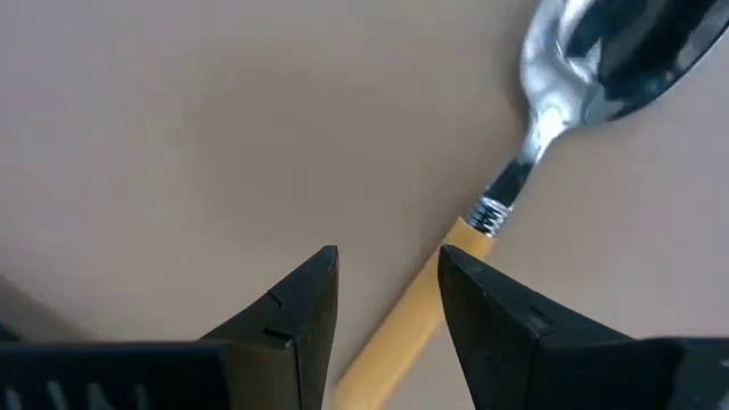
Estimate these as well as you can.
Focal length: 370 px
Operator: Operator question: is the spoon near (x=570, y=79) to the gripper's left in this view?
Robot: no
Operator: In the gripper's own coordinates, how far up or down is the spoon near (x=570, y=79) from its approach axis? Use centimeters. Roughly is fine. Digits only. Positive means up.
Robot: +5
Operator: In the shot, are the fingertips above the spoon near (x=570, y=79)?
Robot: no
